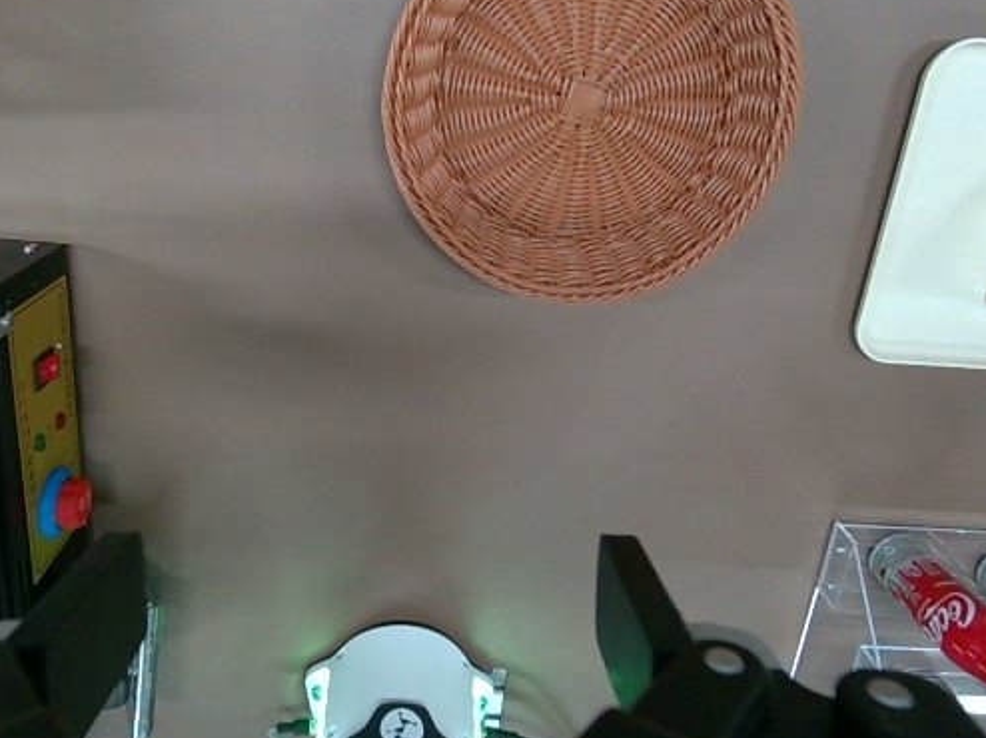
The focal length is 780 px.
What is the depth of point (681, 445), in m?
0.70
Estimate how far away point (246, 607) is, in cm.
75.4
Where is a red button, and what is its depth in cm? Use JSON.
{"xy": [76, 489], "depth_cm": 63.5}
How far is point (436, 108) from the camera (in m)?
0.58
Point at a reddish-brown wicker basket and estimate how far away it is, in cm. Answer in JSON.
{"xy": [595, 68], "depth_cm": 57.7}
